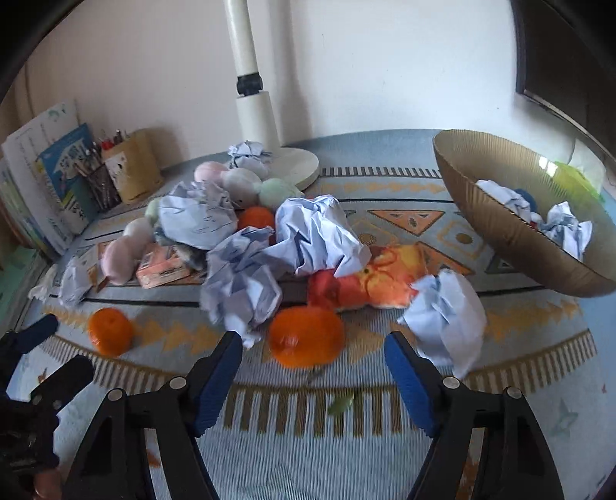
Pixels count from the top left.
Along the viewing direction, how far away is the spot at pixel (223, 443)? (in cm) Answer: approx. 10.4 cm
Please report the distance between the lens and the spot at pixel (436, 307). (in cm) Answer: approx. 10.3 cm
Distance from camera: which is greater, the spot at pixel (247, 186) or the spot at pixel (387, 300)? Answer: the spot at pixel (247, 186)
